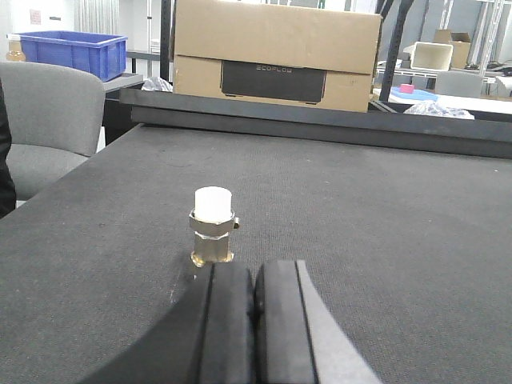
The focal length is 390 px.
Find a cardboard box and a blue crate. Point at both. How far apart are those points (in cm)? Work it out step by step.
Cardboard box: at (276, 52), depth ≈ 85.1 cm
Blue crate: at (73, 52), depth ≈ 134.7 cm
Gap across the image ≈ 66.7 cm
Depth gap = 134.7 − 85.1 = 49.6 cm
Distance = √(gap across the image² + depth gap²) = √(66.7² + 49.6²) = 83.1 cm
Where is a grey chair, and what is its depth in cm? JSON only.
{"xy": [48, 120], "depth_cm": 113.6}
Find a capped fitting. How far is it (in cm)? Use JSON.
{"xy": [214, 228], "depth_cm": 34.9}
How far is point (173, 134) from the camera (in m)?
0.872
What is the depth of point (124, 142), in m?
0.787
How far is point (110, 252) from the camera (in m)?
0.408
